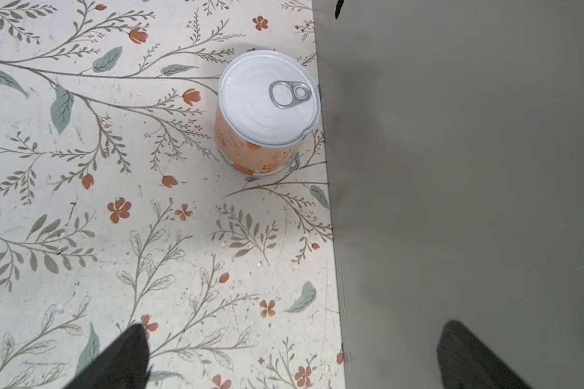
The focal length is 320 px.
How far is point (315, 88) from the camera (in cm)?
24.9
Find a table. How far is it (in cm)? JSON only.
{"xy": [532, 118], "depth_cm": 11.1}
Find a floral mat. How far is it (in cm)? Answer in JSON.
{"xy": [6, 167], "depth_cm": 23.2}
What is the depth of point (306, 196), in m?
0.281
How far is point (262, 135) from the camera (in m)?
0.225
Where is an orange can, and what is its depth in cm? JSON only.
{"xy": [261, 118], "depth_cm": 22.9}
